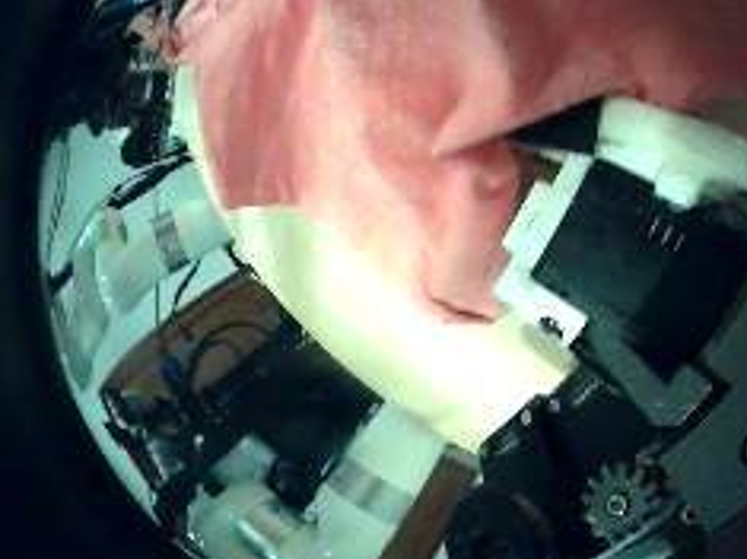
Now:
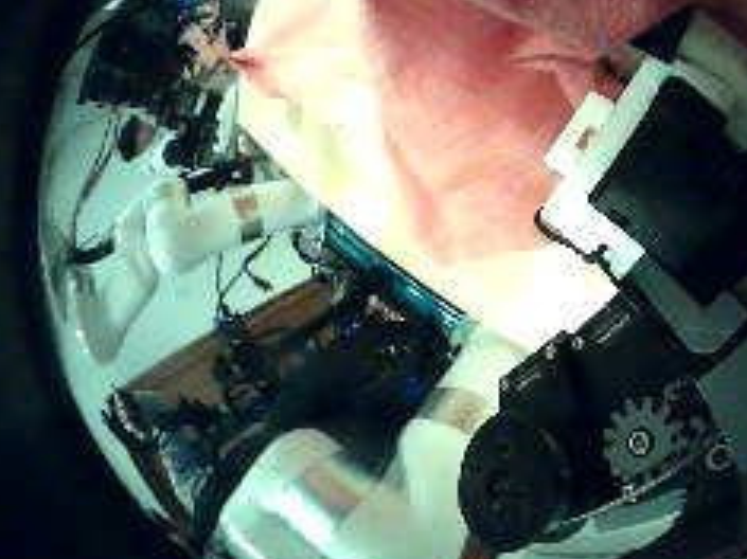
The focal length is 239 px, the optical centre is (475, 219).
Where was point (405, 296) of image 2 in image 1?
hidden
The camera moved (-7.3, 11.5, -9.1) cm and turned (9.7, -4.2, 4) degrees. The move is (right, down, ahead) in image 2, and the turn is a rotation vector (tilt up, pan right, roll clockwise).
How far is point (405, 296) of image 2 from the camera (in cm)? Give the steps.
In image 1: hidden, so can't triangulate
Depth by eye ≈ 38.5 cm
